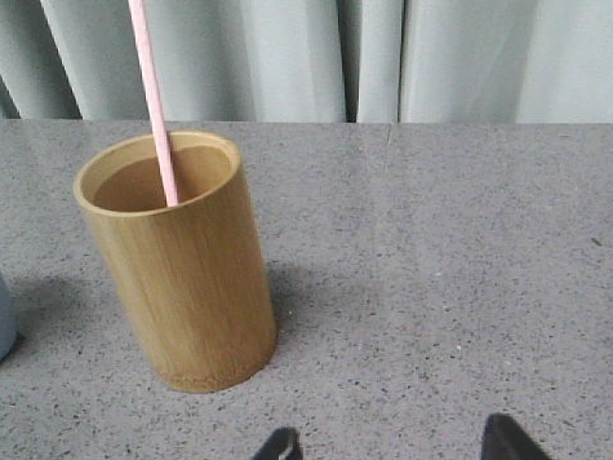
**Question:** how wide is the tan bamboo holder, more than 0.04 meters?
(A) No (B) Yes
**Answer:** (B) Yes

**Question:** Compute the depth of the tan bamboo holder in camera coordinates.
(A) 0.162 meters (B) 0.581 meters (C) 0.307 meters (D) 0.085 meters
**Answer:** (C) 0.307 meters

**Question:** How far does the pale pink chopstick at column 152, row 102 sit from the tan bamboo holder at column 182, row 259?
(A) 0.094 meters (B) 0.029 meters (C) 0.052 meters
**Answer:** (A) 0.094 meters

